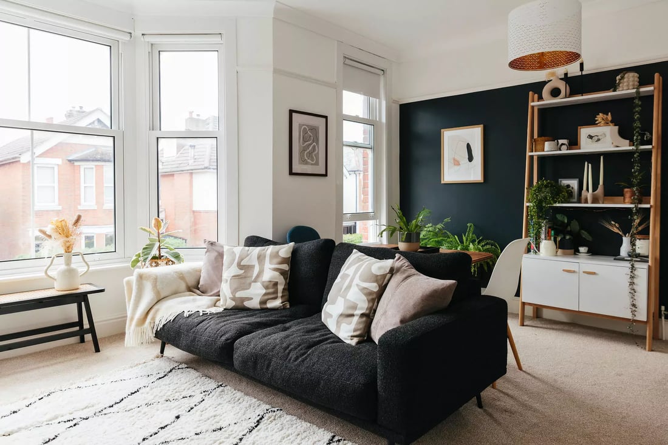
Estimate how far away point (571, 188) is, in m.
4.12
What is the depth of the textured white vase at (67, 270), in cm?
335.7
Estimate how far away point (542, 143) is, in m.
4.18
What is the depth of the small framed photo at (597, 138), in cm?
396.1
